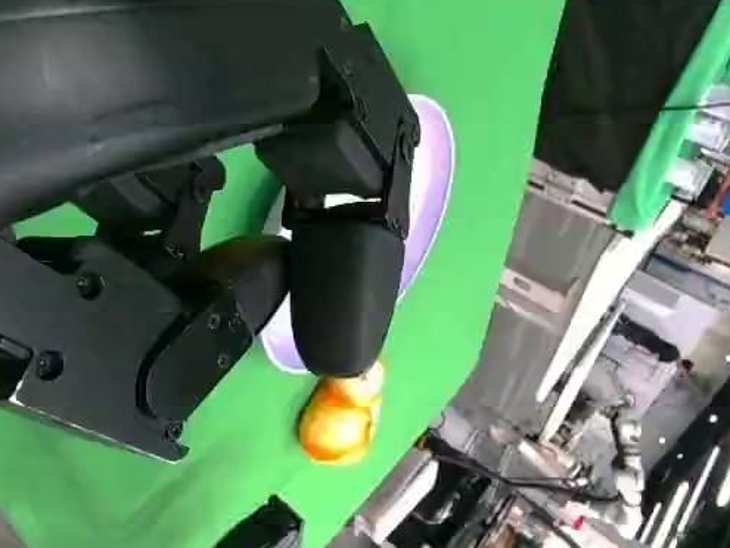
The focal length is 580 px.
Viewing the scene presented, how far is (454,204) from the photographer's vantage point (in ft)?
1.829

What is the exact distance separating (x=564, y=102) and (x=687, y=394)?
4.510m

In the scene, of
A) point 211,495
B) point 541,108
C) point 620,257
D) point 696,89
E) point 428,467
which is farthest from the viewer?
point 428,467

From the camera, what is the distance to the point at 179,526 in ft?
1.386

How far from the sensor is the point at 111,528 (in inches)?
13.98

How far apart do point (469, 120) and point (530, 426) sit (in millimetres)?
1887

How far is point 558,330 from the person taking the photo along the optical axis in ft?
4.972

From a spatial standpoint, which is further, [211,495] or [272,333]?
[211,495]

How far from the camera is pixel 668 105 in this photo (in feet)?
3.071

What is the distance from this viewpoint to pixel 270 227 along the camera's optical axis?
0.311 metres

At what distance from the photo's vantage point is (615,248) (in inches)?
48.98

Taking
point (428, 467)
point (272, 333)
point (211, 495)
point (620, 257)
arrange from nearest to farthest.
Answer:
point (272, 333)
point (211, 495)
point (620, 257)
point (428, 467)

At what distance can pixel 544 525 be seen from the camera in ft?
8.625

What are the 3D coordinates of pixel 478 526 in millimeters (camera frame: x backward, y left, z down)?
(-2517, -483, 1086)

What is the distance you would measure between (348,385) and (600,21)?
756mm

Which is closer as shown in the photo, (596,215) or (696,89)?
(696,89)

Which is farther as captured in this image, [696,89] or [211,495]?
[696,89]

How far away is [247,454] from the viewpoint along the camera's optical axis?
1.498ft

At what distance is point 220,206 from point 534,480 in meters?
2.224

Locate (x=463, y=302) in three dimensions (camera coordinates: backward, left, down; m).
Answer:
(-0.730, -0.121, 0.036)

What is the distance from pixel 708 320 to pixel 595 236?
456.9 cm

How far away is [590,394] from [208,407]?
14.693 feet

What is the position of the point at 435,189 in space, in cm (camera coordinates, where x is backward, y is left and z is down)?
(-44.2, -5.3, -6.4)
